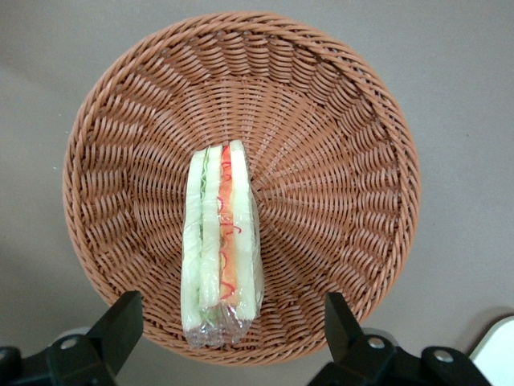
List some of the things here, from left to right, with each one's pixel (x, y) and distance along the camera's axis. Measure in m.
- wrapped sandwich: [222, 285], 0.199 m
- brown wicker basket: [332, 155], 0.285 m

